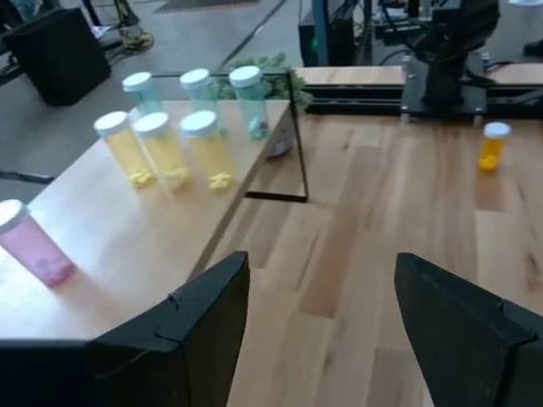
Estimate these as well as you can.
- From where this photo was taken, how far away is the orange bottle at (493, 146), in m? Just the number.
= 0.435
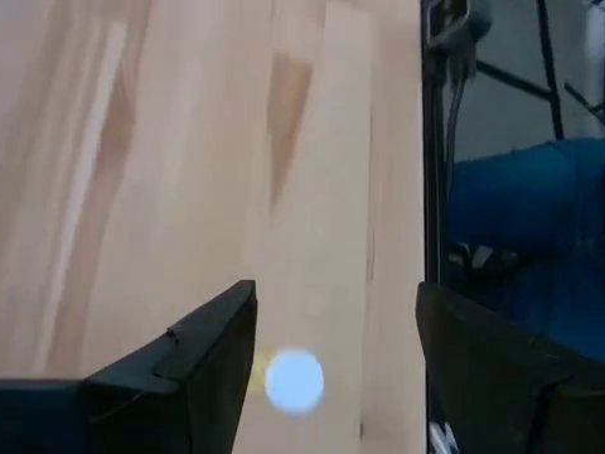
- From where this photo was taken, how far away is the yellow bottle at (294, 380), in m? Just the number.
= 0.247
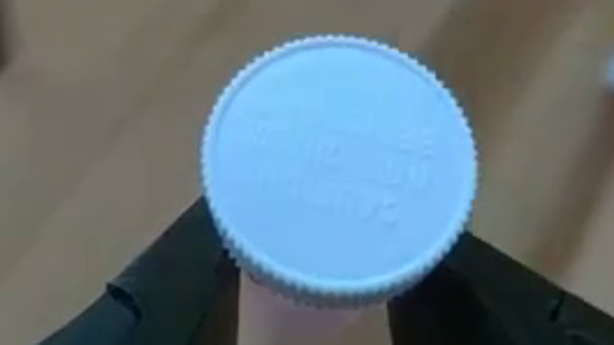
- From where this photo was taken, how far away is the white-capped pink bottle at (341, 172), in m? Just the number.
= 0.073
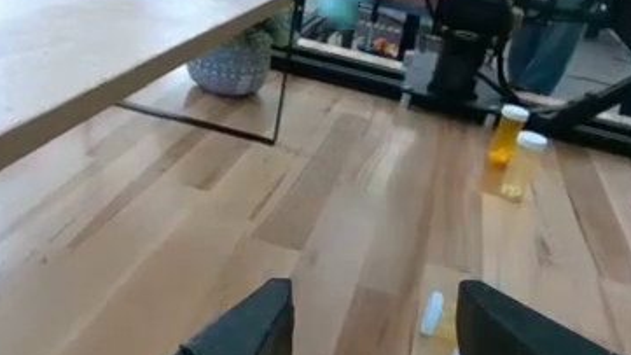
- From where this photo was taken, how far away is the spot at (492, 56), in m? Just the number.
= 0.715
